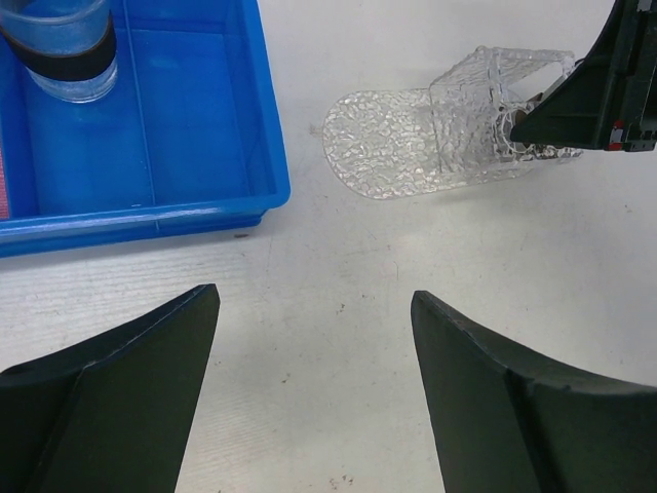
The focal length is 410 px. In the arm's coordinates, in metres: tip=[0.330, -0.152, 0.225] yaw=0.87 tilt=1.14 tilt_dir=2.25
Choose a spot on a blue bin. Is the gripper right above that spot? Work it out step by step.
Blue bin: at (179, 153)
Spot straight below the gripper: (232, 320)
Error right in the picture ≈ -0.054 m
Error up in the picture ≈ 0.139 m
Picture right, in the arm's axes = (cos(yaw), sin(yaw)) = (cos(0.87), sin(0.87)) = (0.645, 0.764)
Picture up, in the arm's axes = (-sin(yaw), cos(yaw)) = (-0.764, 0.645)
Move = error right * picture right + error up * picture up = -0.054 * (0.645, 0.764) + 0.139 * (-0.764, 0.645) = (-0.141, 0.048) m
Goal = tip + move = (0.330, -0.152) + (-0.141, 0.048) = (0.189, -0.104) m
Length of the move = sqrt((-0.141)^2 + 0.048^2) = 0.149 m
Lined up (within 0.02 m)? 0.149 >= 0.02, so no
